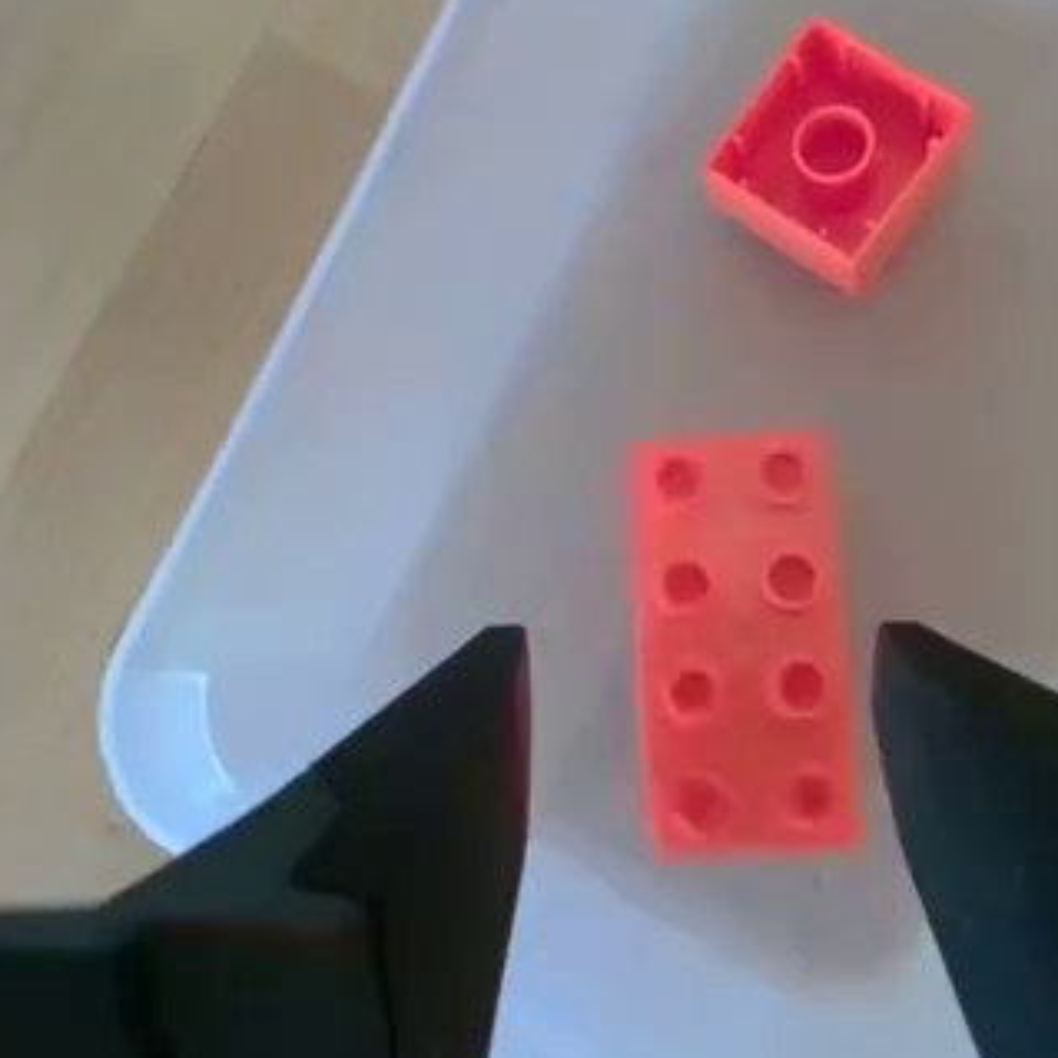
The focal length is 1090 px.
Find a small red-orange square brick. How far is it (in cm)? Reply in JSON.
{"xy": [837, 154], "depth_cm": 18.5}
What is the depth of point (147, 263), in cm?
23.8
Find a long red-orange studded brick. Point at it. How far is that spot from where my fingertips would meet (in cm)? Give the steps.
Where the fingertips would meet: at (708, 691), depth: about 10.9 cm
Long red-orange studded brick: at (737, 648), depth: about 16.8 cm
Forward = object depth - fingertip depth = 16.8 - 10.9 = 5.9 cm
Right of the fingertips: about 1.0 cm
Down from the fingertips: about 0.3 cm
Total distance = sqrt(forward^2 + right^2 + down^2) = sqrt(5.9^2 + 1.0^2 + 0.3^2) = 6.0 cm
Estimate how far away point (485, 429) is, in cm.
21.2
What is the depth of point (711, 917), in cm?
19.1
